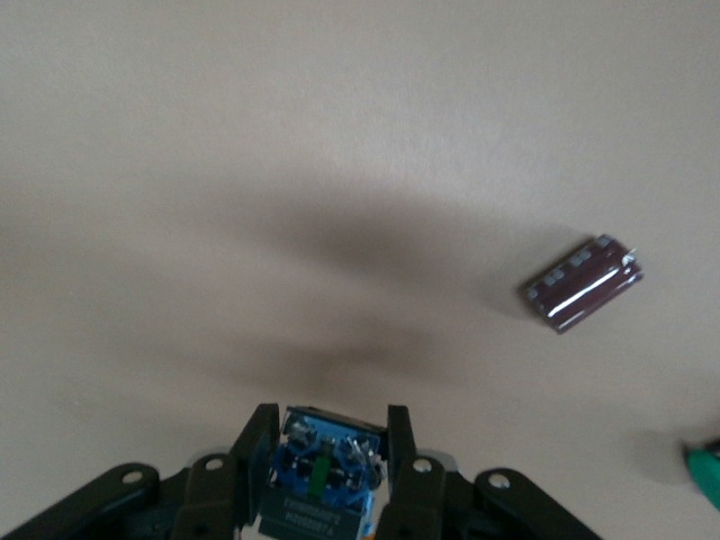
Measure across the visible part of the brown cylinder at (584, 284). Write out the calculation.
True size ≈ 3.2 cm
Edges: (564, 255), (600, 308)
Size in the image = sqrt((600 - 564)^2 + (308 - 255)^2) = 64 px
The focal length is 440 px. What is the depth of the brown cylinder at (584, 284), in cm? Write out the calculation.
Distance = focal length * true size / size in the image = 440 * 3.2 / 64 = 22.0 cm
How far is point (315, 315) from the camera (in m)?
0.260
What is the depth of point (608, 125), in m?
0.227
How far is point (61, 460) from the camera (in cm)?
29.5
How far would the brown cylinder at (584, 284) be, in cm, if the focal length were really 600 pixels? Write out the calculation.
Distance = focal length * true size / size in the image = 600 * 3.2 / 64 = 30.0 cm
